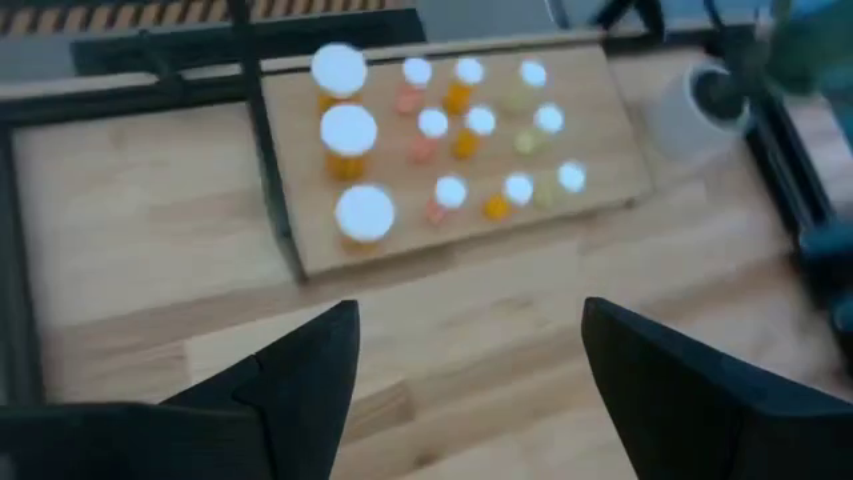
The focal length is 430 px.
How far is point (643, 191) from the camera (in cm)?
48.2
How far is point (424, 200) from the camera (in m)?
0.42
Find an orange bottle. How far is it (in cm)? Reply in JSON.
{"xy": [469, 72], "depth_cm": 39.0}
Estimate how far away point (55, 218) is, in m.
0.39
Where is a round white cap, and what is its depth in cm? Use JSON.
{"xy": [348, 124], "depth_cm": 34.8}
